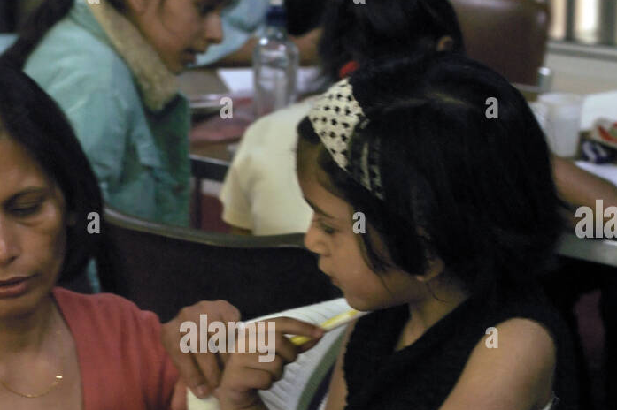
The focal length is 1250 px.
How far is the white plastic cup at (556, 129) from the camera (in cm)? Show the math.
Endpoints: (557, 93), (557, 156)
Real size ≈ 11.5 cm
Apparent size = 156 - 93 = 63 px
Depth = focal length * real size / apparent size = 1250 * 11.5 / 63 = 228.2 cm
